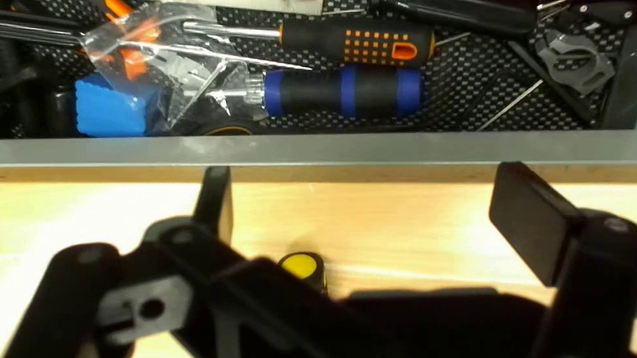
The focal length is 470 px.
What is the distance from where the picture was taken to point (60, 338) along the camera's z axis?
0.258ft

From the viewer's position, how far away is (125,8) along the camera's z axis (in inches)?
14.76

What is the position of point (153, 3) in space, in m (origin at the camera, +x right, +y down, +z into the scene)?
(-0.131, -0.140, 0.371)

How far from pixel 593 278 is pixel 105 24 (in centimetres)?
38.0

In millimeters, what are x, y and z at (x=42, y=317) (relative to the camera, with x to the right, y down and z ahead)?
(-49, 25, 83)

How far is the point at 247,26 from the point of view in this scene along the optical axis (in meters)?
0.39

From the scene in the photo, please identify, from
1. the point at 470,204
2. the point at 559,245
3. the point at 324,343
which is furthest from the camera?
the point at 470,204

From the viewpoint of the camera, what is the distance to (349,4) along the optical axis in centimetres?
37.2

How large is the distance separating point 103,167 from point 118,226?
0.149ft

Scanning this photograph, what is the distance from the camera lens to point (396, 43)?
37.4cm

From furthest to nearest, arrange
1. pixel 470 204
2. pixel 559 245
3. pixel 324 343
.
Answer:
1. pixel 470 204
2. pixel 559 245
3. pixel 324 343

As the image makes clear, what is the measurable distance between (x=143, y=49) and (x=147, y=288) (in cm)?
33.4

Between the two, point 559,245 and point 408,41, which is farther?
point 408,41

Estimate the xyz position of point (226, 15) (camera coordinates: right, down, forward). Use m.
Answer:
(-0.075, -0.134, 0.383)

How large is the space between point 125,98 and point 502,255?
0.31 meters

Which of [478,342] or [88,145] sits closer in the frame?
[478,342]

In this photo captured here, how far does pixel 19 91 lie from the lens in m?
0.39

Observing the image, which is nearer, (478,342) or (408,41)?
(478,342)

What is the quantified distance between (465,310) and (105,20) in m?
0.39

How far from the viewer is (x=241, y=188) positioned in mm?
322

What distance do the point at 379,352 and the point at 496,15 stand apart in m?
0.34

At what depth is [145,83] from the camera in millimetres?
396

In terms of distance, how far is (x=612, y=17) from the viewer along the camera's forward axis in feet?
1.15
